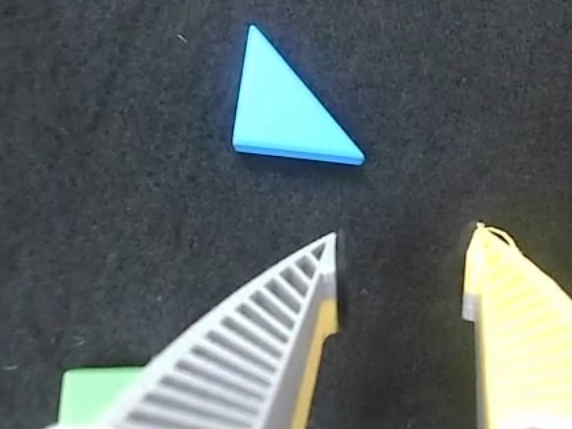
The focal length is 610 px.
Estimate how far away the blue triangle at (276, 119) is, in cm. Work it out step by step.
Physical span ≈ 2.4 cm
Edge pixels: (239, 151), (310, 91)
Apparent span = √((310 - 239)² + (151 - 91)²) = 93 px
Distance = focal length × physical span / apparent span = 610 × 2.4 / 93 = 15.7 cm
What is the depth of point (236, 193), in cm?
16.0
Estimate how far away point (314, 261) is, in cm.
12.3
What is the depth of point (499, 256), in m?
0.122
